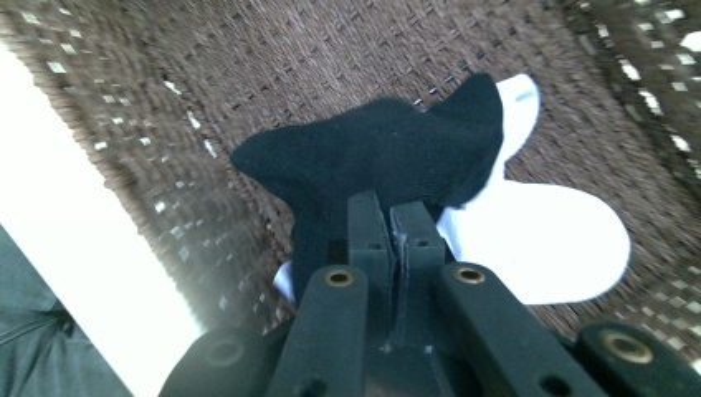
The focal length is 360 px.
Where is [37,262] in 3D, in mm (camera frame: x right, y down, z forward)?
(-250, 51, 286)

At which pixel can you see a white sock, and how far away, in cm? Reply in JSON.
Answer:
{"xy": [544, 235], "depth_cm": 23.0}

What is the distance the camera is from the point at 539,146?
23.5 centimetres

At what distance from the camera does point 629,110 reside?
22.7 cm

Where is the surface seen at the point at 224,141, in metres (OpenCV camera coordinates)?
(-0.090, -0.040, 0.255)

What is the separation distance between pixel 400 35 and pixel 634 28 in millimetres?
131

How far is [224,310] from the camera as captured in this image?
0.16m

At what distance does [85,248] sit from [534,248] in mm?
333

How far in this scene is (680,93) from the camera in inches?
7.83

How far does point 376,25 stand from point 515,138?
0.12 m

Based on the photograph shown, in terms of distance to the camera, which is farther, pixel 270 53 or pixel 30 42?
pixel 270 53

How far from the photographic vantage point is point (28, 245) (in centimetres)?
28.5

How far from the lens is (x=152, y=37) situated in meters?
0.25

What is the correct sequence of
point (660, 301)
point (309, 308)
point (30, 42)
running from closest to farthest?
point (309, 308), point (30, 42), point (660, 301)

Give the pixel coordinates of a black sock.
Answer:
[389, 149]

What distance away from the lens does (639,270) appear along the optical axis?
23.5 centimetres

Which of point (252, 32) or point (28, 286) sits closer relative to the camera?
point (252, 32)

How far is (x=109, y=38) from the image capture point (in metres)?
0.21

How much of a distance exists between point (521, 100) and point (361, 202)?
6.55 inches
